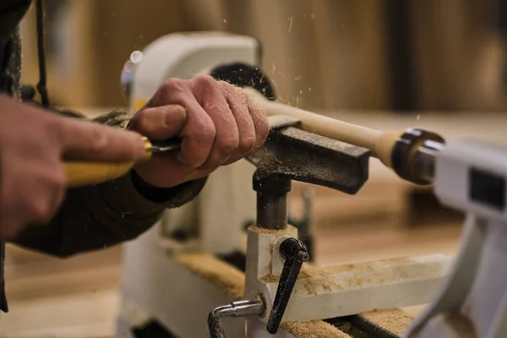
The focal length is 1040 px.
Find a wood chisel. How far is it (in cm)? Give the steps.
Pixel: (122, 169)
Endpoints: (66, 179), (297, 120)
Apparent size = √((297 − 66)² + (179 − 120)²) = 238 px
True size ≈ 18.7 cm
Depth = focal length × true size ÷ apparent size = 1040 × 18.7 ÷ 238 = 81.7 cm
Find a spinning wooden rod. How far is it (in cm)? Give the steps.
Pixel: (334, 127)
Endpoints: (244, 89), (393, 147)
Apparent size = √((393 − 244)² + (147 − 89)²) = 160 px
True size ≈ 14.8 cm
Depth = focal length × true size ÷ apparent size = 1040 × 14.8 ÷ 160 = 96.2 cm
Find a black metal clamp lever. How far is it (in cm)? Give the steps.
Pixel: (286, 280)
Endpoints: (271, 334), (297, 240)
Apparent size = √((297 − 271)² + (334 − 240)²) = 98 px
True size ≈ 9.1 cm
Depth = focal length × true size ÷ apparent size = 1040 × 9.1 ÷ 98 = 96.6 cm
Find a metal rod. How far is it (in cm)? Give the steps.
Pixel: (272, 211)
Endpoints: (269, 193), (275, 229)
Apparent size = √((275 − 269)² + (229 − 193)²) = 36 px
True size ≈ 3.5 cm
Depth = focal length × true size ÷ apparent size = 1040 × 3.5 ÷ 36 = 101.1 cm
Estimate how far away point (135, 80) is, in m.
1.399
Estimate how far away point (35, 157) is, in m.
0.754
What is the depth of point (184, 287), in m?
1.260
